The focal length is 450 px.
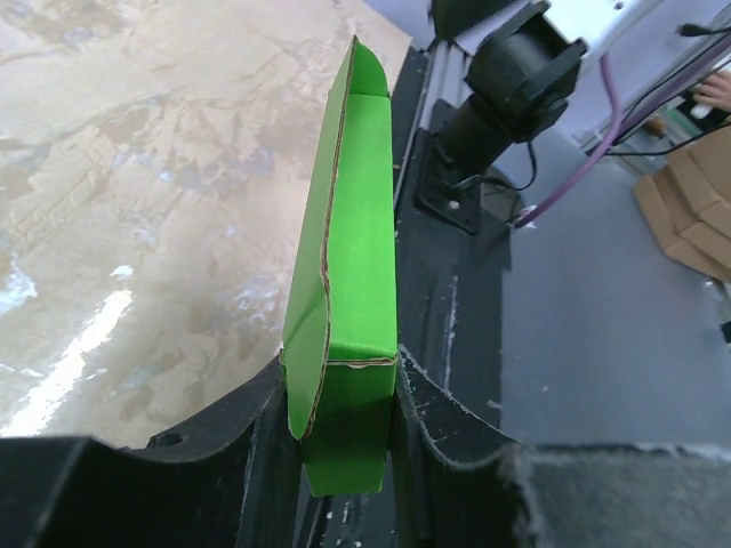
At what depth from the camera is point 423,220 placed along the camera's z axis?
0.396 meters

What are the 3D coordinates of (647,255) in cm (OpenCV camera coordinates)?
(37.6, -3.1, 60.5)

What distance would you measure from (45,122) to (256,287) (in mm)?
157

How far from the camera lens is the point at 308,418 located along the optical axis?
0.321ft

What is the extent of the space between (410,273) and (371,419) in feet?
0.827

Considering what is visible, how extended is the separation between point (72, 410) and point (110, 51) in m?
0.257

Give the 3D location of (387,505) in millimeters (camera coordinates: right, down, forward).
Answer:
(8, 126, 244)

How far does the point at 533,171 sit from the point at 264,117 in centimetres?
32.6

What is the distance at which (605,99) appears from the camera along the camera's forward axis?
0.671 m

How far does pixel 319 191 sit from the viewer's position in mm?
128

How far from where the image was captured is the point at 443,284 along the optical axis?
362 millimetres

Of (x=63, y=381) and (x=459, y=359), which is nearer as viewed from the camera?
(x=63, y=381)

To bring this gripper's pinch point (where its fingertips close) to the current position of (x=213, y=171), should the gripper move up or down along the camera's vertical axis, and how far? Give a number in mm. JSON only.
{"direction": "up", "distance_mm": 98}

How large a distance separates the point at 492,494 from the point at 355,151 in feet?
0.404

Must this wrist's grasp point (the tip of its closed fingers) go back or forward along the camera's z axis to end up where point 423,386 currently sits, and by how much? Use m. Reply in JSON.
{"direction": "back", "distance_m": 0.046}

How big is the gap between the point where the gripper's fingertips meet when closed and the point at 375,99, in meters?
0.096

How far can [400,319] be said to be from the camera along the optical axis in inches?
12.63

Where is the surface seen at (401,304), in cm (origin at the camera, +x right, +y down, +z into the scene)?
(2.1, 2.0, 33.0)

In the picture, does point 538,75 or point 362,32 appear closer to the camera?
point 538,75

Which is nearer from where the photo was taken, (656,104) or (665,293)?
(665,293)

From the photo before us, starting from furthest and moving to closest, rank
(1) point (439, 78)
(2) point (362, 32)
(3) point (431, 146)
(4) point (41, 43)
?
(1) point (439, 78) → (2) point (362, 32) → (3) point (431, 146) → (4) point (41, 43)

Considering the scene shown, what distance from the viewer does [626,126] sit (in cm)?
66.6

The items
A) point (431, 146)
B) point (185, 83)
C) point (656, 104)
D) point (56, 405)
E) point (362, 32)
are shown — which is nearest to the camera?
point (56, 405)

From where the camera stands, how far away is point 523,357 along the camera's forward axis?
363mm

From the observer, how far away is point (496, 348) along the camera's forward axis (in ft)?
1.152

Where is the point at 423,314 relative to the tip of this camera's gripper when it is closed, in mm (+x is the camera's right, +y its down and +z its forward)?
(46, 3, 186)

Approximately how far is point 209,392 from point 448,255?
229 millimetres
